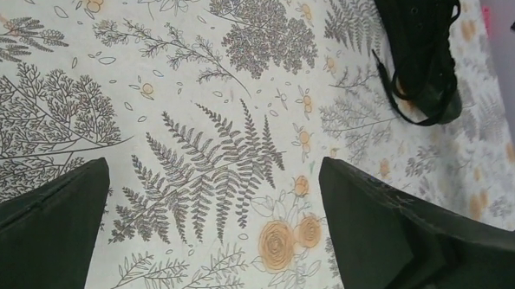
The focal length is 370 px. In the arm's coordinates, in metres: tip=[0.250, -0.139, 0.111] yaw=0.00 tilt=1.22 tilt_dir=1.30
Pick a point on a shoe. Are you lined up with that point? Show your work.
Shoe: pixel (419, 4)
Where the gripper would land, going straight down: (118, 185)
Offset right in the image ≈ 0.328 m
Offset up in the image ≈ 0.224 m
Image right, in the arm's axes = (cos(yaw), sin(yaw)) = (cos(0.00), sin(0.00)) = (1.000, 0.000)
Image up, in the arm's axes = (-sin(yaw), cos(yaw)) = (0.000, 1.000)
Move = offset right · image right + offset up · image up = 0.328 · (1.000, 0.000) + 0.224 · (0.000, 1.000) = (0.328, 0.224) m
Target = tip + move = (0.250, -0.139) + (0.328, 0.224) = (0.578, 0.085) m
Length of the move = √(0.328² + 0.224²) = 0.397 m
Lined up (within 0.02 m)? 0.397 ≥ 0.02, so no
